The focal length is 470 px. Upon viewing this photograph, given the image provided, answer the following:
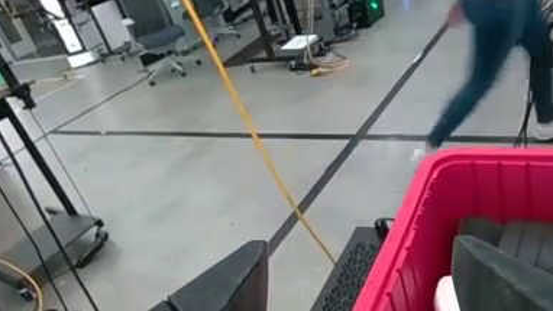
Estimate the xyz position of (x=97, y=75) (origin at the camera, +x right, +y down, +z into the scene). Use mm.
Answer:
(-2244, -1000, 6137)

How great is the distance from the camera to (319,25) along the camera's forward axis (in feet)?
15.145

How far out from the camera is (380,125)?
2991mm

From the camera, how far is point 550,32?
1016 millimetres

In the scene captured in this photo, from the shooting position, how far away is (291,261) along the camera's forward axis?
213.8 centimetres

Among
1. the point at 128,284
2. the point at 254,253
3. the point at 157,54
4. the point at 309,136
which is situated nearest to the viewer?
the point at 254,253

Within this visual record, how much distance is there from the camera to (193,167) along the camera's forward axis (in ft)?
10.618

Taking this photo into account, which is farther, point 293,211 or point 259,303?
point 293,211

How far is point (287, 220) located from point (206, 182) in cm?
78.9

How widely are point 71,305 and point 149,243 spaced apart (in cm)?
48.1

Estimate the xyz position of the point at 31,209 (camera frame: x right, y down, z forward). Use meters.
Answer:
(-1.602, 0.355, 3.180)

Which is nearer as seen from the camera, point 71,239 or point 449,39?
point 71,239

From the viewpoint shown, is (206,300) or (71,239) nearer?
(206,300)

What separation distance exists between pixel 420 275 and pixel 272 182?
2.285 meters

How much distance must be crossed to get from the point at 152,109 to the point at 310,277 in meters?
2.966

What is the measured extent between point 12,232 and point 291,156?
178.0 centimetres

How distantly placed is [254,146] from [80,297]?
1428 mm

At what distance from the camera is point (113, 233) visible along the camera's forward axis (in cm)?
278.3

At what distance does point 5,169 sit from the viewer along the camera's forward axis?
152.37 inches

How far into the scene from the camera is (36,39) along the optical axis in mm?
5817

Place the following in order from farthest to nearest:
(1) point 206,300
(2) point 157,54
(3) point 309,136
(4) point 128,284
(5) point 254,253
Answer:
(2) point 157,54 > (3) point 309,136 > (4) point 128,284 > (5) point 254,253 > (1) point 206,300

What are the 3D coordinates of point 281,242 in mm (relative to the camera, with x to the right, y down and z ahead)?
(28, 423, 2273)

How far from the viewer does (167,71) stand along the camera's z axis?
5403mm
